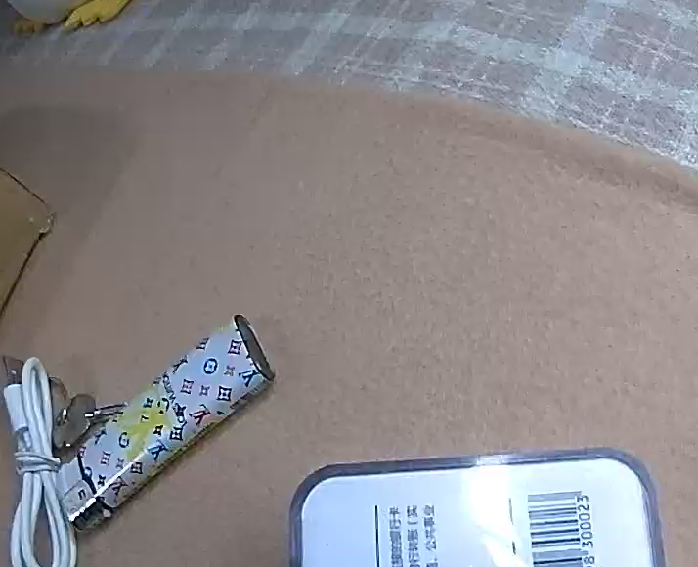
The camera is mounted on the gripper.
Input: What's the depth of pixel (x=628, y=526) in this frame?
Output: 3.6 inches
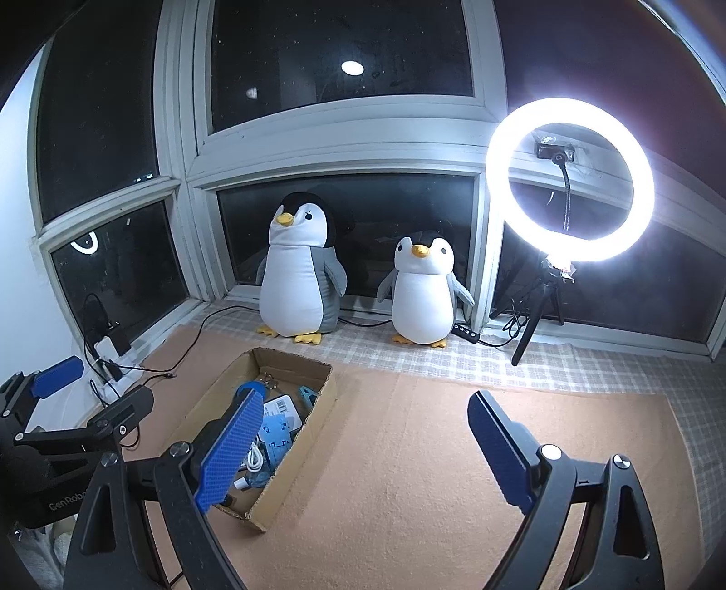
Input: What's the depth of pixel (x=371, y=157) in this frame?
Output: 17.3 inches
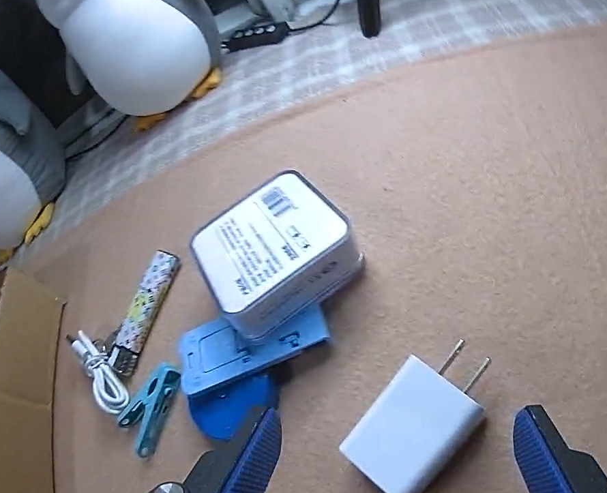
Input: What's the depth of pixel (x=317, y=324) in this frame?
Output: 7.4 inches
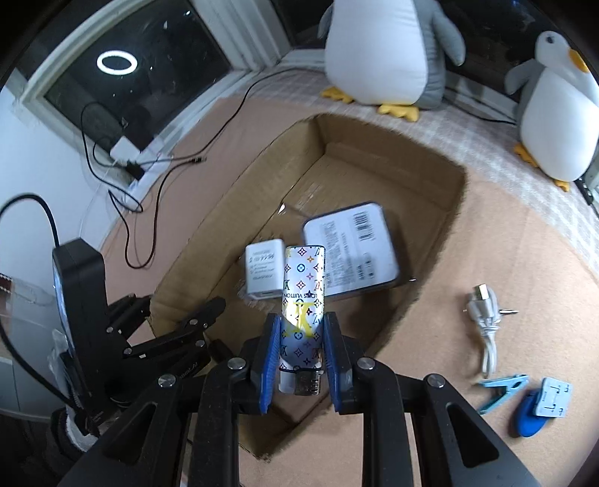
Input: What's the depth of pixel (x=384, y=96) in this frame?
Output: 9.3 inches
